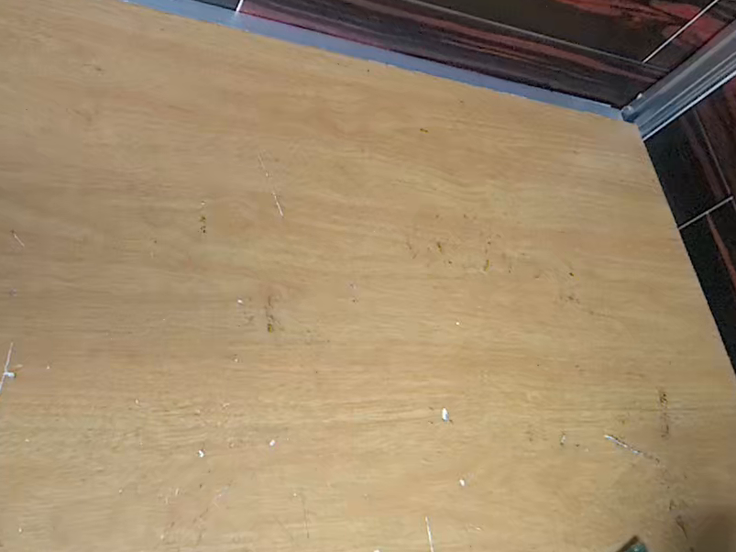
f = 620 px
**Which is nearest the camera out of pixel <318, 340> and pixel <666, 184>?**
pixel <318, 340>

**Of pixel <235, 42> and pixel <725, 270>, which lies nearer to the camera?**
pixel <235, 42>

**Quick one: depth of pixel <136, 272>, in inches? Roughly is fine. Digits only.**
15

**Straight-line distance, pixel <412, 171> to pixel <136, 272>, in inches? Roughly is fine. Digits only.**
10

